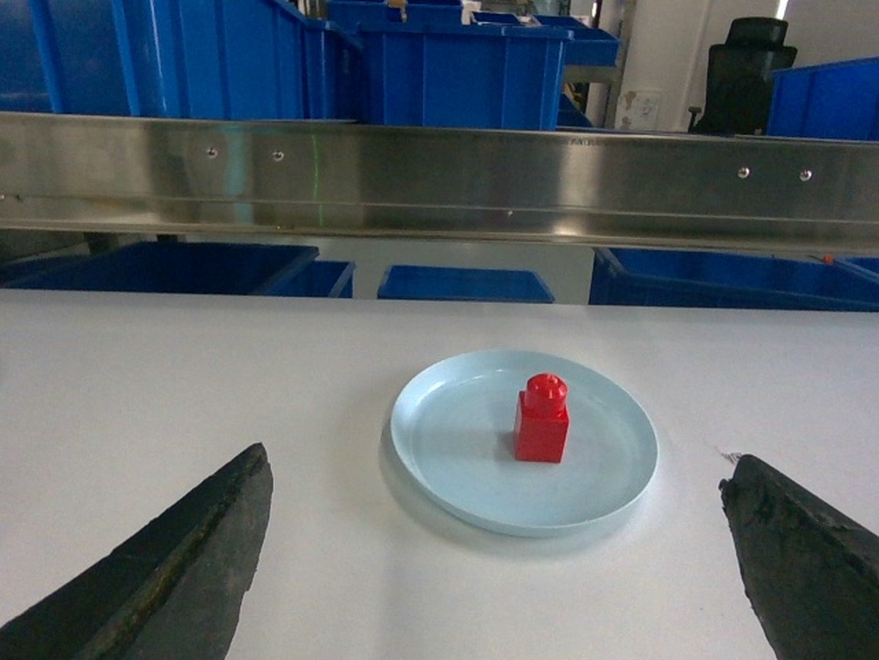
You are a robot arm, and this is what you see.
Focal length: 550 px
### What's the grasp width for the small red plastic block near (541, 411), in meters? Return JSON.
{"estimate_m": 0.033}

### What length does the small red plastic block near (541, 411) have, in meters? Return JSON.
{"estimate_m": 0.059}

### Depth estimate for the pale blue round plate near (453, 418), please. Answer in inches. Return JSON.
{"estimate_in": 15.8}

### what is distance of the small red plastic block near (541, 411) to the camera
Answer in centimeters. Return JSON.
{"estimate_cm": 34.9}

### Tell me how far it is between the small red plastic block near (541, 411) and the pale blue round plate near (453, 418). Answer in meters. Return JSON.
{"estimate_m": 0.077}

